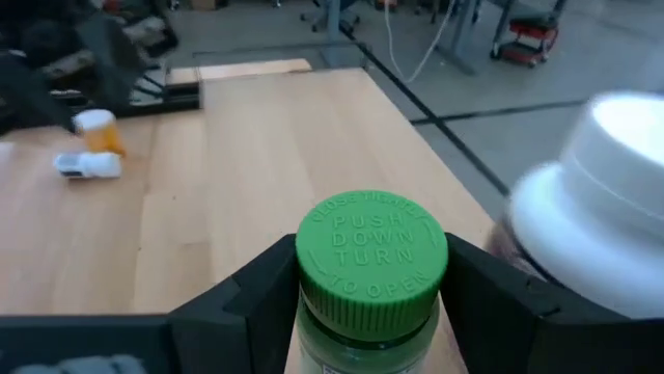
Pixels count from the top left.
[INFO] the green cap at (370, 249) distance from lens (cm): 9.5
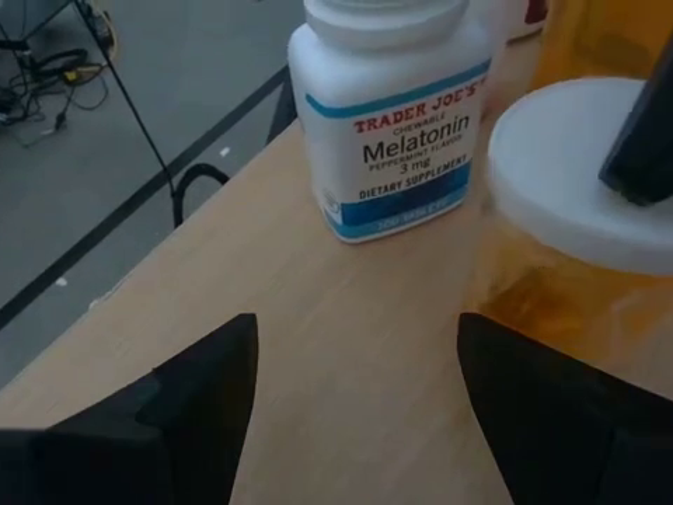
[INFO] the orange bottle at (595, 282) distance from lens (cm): 7.8
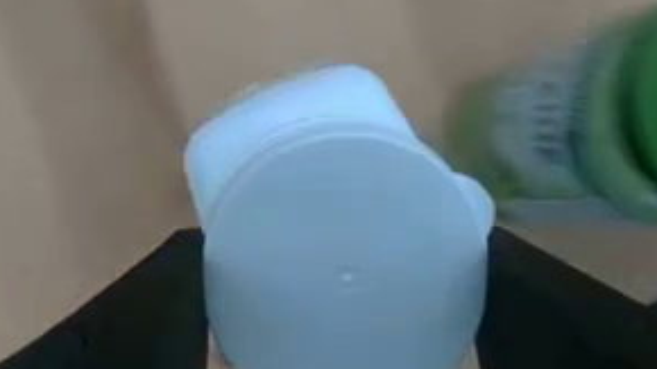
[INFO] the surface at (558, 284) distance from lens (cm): 8.8
